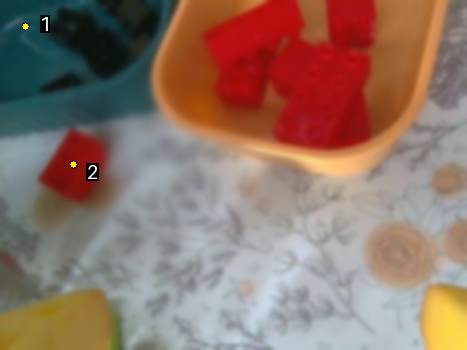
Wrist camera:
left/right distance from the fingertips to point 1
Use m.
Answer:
left 0.236 m
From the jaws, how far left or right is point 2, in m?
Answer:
left 0.140 m
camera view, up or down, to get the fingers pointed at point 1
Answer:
up
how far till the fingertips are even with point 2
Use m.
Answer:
0.197 m
